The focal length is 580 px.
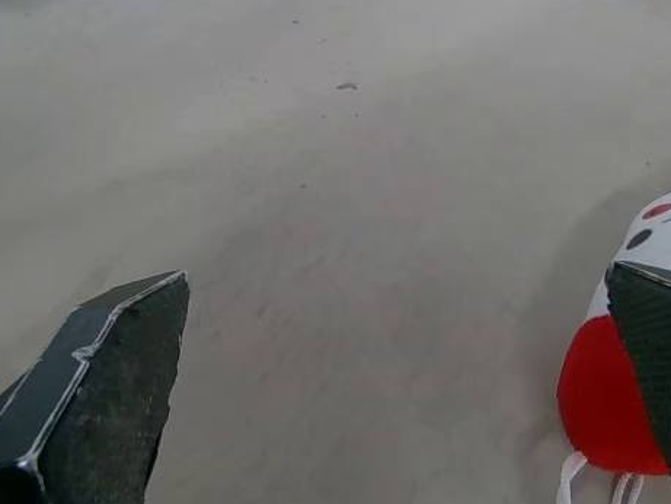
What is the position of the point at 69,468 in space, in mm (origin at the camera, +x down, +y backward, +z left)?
(24, -63, 29)

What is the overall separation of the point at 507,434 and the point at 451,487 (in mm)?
20

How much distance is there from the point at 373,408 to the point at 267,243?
6.2 centimetres

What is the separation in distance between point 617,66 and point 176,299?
0.750 feet

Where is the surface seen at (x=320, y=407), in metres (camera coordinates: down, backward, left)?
(0.040, -0.150, 0.004)

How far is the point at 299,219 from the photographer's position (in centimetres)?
18.9

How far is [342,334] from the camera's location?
16.4cm

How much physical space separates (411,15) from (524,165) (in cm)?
10.4

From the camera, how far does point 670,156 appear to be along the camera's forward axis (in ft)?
0.695

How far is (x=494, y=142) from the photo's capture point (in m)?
0.214

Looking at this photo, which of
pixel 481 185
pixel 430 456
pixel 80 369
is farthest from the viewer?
pixel 481 185

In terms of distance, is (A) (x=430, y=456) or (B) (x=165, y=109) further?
(B) (x=165, y=109)

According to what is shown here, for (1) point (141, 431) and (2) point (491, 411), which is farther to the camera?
(2) point (491, 411)

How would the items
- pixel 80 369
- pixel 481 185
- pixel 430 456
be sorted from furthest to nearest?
1. pixel 481 185
2. pixel 430 456
3. pixel 80 369

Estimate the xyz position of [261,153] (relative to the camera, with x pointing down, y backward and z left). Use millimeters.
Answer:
(-36, -207, 27)

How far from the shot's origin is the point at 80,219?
0.187 metres

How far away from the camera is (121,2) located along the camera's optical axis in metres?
0.263

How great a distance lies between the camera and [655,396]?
0.089m

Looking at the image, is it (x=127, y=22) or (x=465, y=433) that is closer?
(x=465, y=433)

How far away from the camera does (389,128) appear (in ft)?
0.711

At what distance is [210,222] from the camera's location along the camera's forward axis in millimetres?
187

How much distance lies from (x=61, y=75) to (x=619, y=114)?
0.227 meters

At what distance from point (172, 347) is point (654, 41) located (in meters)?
0.264
